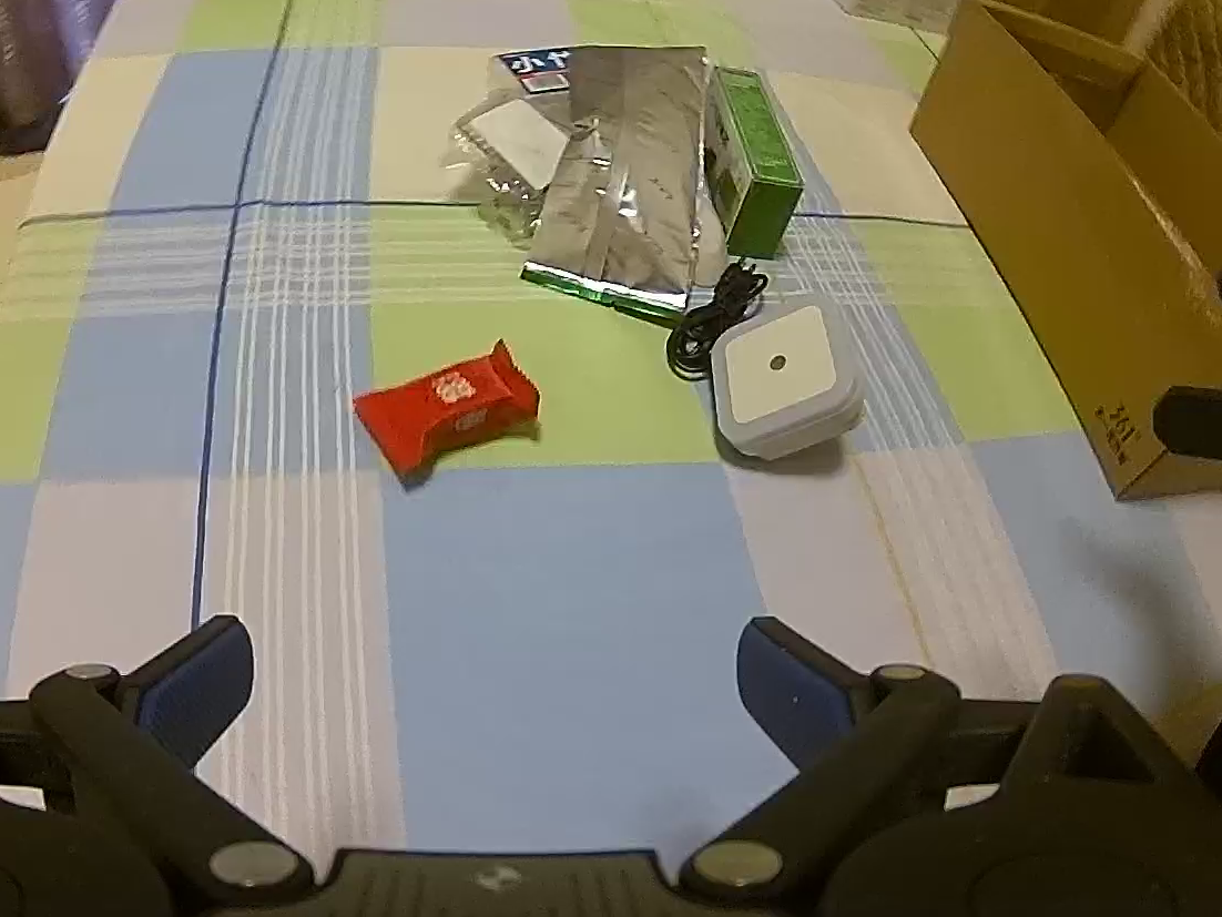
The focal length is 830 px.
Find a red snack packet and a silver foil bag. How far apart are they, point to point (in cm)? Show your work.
Red snack packet: at (447, 409), depth ≈ 32.7 cm
Silver foil bag: at (632, 171), depth ≈ 39.6 cm
Difference across the image ≈ 14.9 cm
Depth difference = 39.6 - 32.7 = 6.9 cm
Distance = sqrt(difference across the image^2 + depth difference^2) = sqrt(14.9^2 + 6.9^2) = 16.4 cm
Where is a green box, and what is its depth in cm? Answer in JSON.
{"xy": [754, 156], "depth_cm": 40.5}
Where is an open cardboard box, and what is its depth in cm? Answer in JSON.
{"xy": [1112, 221], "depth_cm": 35.2}
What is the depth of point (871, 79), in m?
0.594
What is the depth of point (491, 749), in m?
0.271
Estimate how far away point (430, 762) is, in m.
0.266
